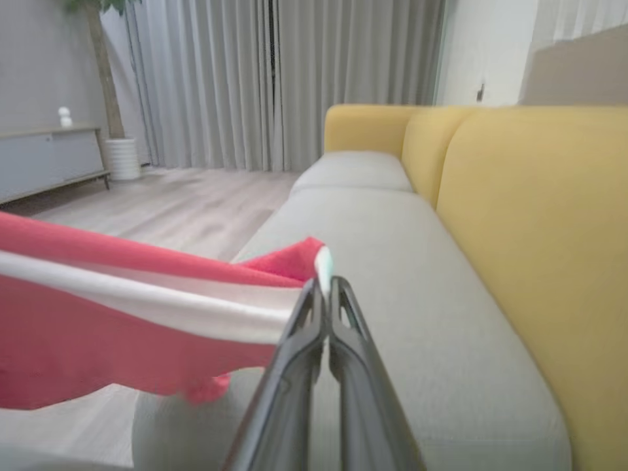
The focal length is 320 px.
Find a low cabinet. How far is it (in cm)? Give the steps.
Location: (2, 164)
Opposite edges: (0, 134), (8, 201)
Apparent size = √((8 - 0)² + (201 - 134)²) = 67 px
Real size ≈ 35.9 cm
Depth = focal length × real size / apparent size = 320 × 35.9 / 67 = 171.5 cm
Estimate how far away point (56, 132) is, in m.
2.017
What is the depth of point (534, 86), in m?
1.192
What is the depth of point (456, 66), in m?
2.250
